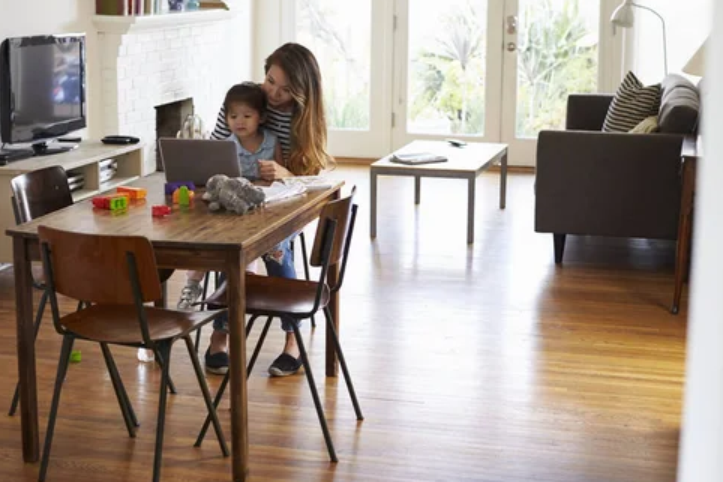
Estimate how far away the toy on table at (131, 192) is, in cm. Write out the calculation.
Endpoints: (116, 191), (146, 194)
Physical size ~ 10.7 cm
Size in the image = sqrt((146 - 116)**2 + (194 - 191)**2) = 30 px
Focal length ~ 1200 px
Depth = focal length * physical size / size in the image = 1200 * 10.7 / 30 = 428.0 cm
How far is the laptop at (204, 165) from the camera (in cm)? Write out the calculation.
Endpoints: (161, 162), (239, 164)
Physical size ~ 28.5 cm
Size in the image = sqrt((239 - 161)**2 + (164 - 162)**2) = 78 px
Depth = focal length * physical size / size in the image = 1200 * 28.5 / 78 = 438.5 cm
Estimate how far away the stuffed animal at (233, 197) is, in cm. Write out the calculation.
Endpoints: (205, 190), (265, 200)
Physical size ~ 20.2 cm
Size in the image = sqrt((265 - 205)**2 + (200 - 190)**2) = 61 px
Depth = focal length * physical size / size in the image = 1200 * 20.2 / 61 = 397.4 cm
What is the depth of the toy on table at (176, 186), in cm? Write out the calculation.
Endpoints: (164, 190), (195, 186)
Physical size ~ 11.1 cm
Size in the image = sqrt((195 - 164)**2 + (190 - 186)**2) = 31 px
Depth = focal length * physical size / size in the image = 1200 * 11.1 / 31 = 429.7 cm
